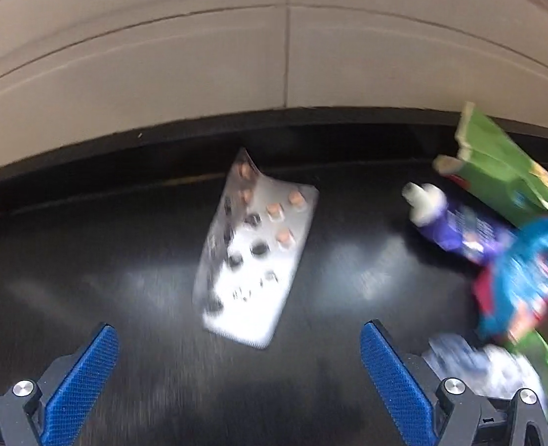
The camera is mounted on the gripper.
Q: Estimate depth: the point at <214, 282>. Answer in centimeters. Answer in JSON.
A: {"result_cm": 16.7}
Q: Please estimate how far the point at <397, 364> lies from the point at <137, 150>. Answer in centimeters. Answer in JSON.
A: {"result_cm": 18.9}
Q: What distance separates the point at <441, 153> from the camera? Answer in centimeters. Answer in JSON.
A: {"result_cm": 23.4}
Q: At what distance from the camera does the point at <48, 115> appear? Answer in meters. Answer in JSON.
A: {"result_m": 0.153}
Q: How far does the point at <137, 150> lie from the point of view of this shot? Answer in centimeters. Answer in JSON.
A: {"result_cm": 18.4}
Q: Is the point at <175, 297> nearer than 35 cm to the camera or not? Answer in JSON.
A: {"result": true}
